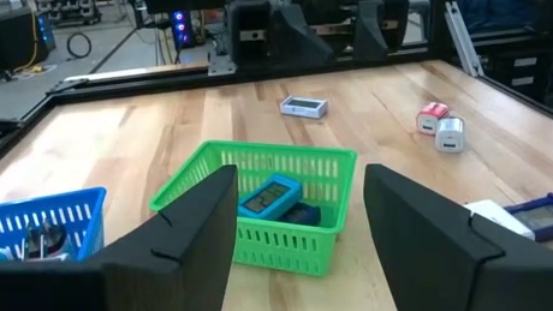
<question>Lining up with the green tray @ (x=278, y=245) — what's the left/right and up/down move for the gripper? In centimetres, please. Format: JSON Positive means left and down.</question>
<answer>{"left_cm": 0.4, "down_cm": 13.3}</answer>
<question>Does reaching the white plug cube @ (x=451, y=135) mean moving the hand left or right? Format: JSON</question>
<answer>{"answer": "right"}</answer>
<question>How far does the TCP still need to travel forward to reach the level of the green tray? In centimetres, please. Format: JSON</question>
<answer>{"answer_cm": 13.5}</answer>
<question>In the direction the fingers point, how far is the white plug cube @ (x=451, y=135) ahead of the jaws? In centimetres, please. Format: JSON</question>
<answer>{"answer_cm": 29.9}</answer>
